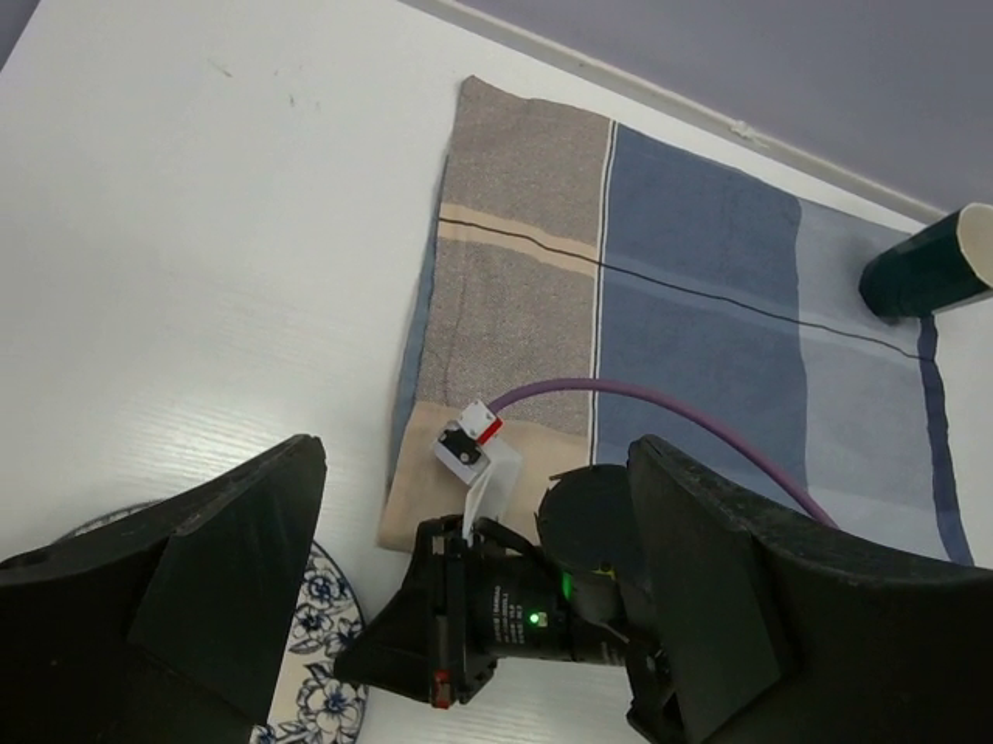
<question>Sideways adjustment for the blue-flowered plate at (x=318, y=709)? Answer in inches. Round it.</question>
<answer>left: 4</answer>
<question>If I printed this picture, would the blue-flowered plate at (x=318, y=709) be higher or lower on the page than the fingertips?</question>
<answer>lower</answer>
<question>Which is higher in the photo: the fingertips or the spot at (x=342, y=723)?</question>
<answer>the fingertips</answer>
